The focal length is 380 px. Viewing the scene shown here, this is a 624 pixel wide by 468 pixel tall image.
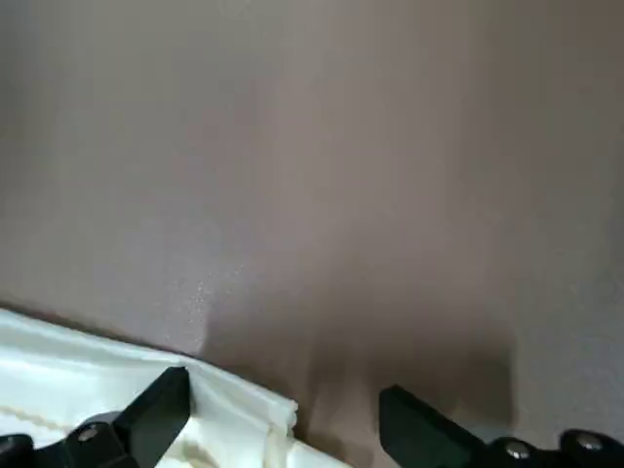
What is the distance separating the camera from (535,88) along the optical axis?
0.386 feet

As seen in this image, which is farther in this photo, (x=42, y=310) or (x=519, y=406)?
(x=42, y=310)

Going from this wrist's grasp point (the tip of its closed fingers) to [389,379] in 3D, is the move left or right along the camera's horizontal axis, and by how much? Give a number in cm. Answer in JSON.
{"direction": "right", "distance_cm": 3.5}

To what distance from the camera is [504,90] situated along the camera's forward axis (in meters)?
0.119

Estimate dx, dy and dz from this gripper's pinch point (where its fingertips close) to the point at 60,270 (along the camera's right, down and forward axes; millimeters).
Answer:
(-97, -40, 1)

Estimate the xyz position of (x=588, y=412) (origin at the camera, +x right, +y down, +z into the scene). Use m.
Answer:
(0.086, 0.055, 0.117)

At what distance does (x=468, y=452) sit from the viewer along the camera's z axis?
0.087 metres

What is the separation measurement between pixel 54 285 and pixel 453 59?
6.99 inches

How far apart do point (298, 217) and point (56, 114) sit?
113mm

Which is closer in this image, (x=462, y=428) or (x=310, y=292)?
(x=462, y=428)

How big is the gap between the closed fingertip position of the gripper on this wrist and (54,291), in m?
0.106

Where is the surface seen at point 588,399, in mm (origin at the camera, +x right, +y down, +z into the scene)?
(86, 51, 117)

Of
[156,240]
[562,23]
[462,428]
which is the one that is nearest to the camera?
[462,428]

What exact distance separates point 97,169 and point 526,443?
16.9 cm

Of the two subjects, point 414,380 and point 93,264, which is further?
point 93,264

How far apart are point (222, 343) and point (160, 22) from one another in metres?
0.125

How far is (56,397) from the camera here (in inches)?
5.96

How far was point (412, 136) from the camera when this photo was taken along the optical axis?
12.6 cm

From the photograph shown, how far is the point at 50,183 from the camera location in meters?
0.157

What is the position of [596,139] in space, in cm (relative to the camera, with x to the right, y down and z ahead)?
(8.7, -2.9, 11.5)

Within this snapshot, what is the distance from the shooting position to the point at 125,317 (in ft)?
0.496

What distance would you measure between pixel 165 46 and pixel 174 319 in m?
0.106

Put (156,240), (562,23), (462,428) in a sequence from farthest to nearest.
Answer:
(156,240) > (562,23) > (462,428)

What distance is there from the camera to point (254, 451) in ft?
0.439

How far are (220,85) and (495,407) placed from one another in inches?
5.80

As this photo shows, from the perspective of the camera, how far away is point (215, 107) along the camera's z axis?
140 mm
